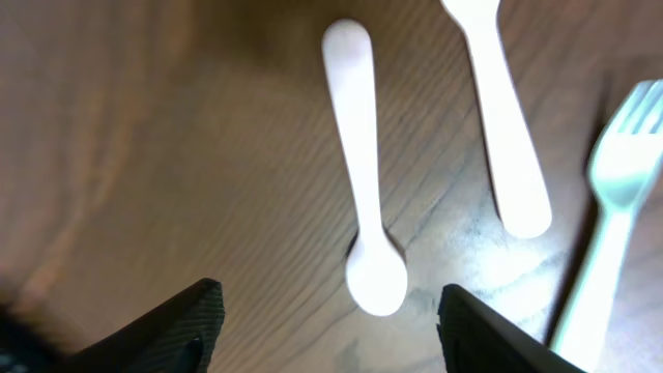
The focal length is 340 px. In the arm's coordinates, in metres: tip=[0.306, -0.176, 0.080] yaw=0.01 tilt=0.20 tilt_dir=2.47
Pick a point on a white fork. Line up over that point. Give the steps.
White fork: at (625, 162)
Spot straight below the gripper: (356, 199)
Error right in the picture ≈ 0.123 m
Error up in the picture ≈ 0.027 m
Picture right, in the arm's axes = (cos(yaw), sin(yaw)) = (cos(0.01), sin(0.01)) = (1.000, 0.010)
Picture up, in the arm's axes = (-sin(yaw), cos(yaw)) = (-0.010, 1.000)
Move = error right · picture right + error up · picture up = 0.123 · (1.000, 0.010) + 0.027 · (-0.010, 1.000) = (0.123, 0.028) m
New position = tip + move = (0.306, -0.176) + (0.123, 0.028) = (0.429, -0.148) m
Distance to move = √(0.123² + 0.028²) = 0.126 m
Lined up before the move (within 0.02 m)? 0.126 ≥ 0.02, so no
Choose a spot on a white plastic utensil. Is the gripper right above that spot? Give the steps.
White plastic utensil: at (376, 273)
Spot straight below the gripper: (356, 199)
Error right in the picture ≈ 0.014 m
Error up in the picture ≈ -0.044 m
Picture right, in the arm's axes = (cos(yaw), sin(yaw)) = (cos(0.01), sin(0.01)) = (1.000, 0.010)
Picture up, in the arm's axes = (-sin(yaw), cos(yaw)) = (-0.010, 1.000)
Move = error right · picture right + error up · picture up = 0.014 · (1.000, 0.010) + (-0.044) · (-0.010, 1.000) = (0.014, -0.044) m
New position = tip + move = (0.306, -0.176) + (0.014, -0.044) = (0.320, -0.220) m
Distance to move = √(0.014² + (-0.044)²) = 0.046 m
Lined up (within 0.02 m)? 0.046 ≥ 0.02, so no
